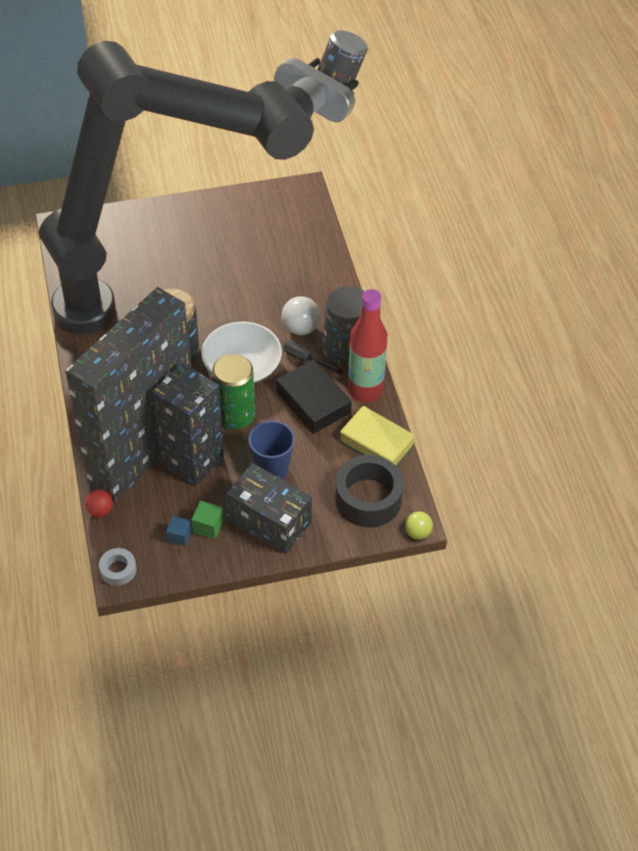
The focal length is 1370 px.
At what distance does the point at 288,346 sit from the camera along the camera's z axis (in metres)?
2.35

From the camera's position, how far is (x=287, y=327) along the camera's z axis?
7.761ft

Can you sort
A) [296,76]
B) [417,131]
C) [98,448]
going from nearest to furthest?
[98,448] < [296,76] < [417,131]

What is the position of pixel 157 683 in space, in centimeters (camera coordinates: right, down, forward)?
(-31.3, 50.0, 266.6)

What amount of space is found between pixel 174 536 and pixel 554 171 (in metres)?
1.85

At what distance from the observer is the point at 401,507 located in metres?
2.18

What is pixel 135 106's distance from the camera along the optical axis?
207.7 centimetres

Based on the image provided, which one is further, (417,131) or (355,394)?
(417,131)

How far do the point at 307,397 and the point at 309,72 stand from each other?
525 mm

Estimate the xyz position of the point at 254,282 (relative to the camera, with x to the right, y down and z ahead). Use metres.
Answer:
(-0.116, -0.258, 2.469)

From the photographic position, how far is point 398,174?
11.594ft

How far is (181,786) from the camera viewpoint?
254.1 cm

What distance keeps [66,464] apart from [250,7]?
1643 millimetres

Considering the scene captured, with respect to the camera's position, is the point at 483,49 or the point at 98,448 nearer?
the point at 98,448

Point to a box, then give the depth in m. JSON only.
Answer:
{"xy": [188, 423], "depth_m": 2.067}

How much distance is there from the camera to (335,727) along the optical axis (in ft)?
8.58

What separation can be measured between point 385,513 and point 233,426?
30.4 centimetres

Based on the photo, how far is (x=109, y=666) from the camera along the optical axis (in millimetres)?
2685
